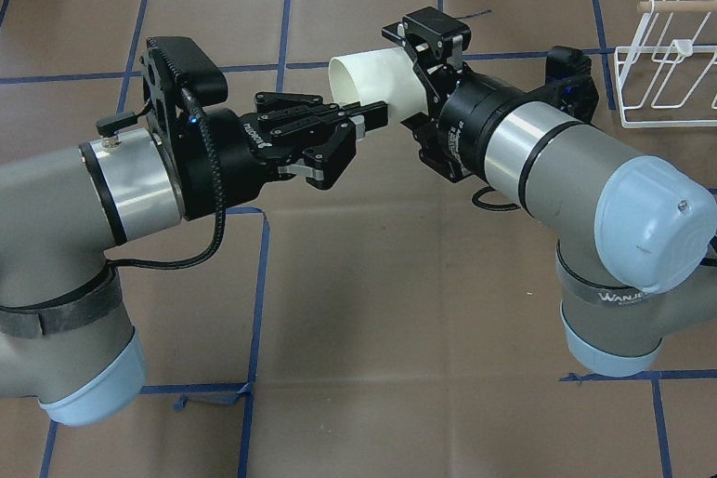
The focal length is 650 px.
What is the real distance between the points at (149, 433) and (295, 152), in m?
0.484
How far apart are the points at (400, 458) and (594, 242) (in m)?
0.458
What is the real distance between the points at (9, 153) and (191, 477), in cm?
55.8
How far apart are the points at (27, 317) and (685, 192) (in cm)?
42.6
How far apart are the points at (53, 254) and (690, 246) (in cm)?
40.6
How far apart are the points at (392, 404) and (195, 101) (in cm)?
48.7
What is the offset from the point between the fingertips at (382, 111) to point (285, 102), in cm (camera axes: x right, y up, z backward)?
-8.0, 0.5, 1.5
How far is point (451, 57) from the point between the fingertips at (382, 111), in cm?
8.2
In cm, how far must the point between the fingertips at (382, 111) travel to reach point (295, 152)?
10.2
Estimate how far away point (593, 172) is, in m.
0.407
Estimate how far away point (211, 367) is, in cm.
80.4
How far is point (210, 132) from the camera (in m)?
0.465
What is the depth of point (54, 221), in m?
0.415
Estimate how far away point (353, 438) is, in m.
0.765
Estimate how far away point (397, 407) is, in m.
0.774
